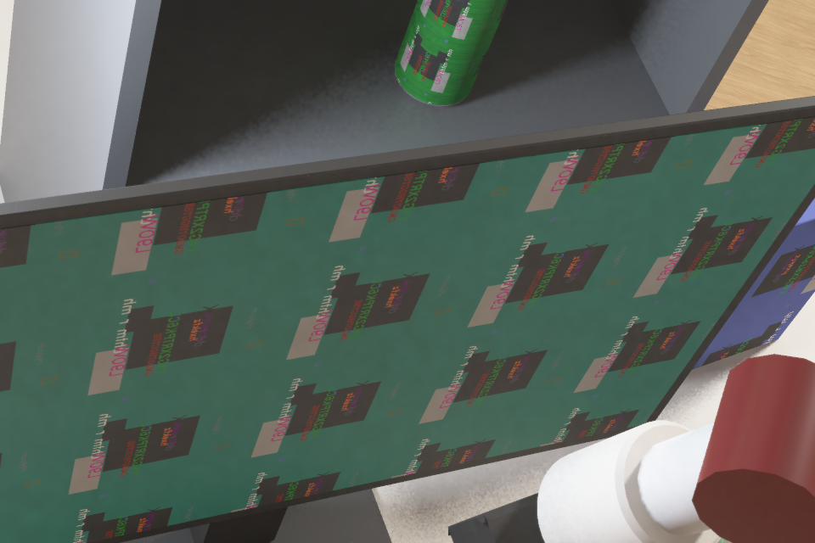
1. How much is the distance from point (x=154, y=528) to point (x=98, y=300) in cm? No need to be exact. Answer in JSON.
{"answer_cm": 28}
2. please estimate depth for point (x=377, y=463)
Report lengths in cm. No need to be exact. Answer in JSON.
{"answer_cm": 112}
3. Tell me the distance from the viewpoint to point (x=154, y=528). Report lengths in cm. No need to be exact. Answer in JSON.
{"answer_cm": 109}
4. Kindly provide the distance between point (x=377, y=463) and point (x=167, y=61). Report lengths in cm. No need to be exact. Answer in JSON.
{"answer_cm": 29}
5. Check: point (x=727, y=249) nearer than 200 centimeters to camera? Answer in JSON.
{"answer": true}
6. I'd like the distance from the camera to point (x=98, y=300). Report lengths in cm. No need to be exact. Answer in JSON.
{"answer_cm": 85}
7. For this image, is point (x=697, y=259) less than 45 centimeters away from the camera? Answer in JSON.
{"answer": false}
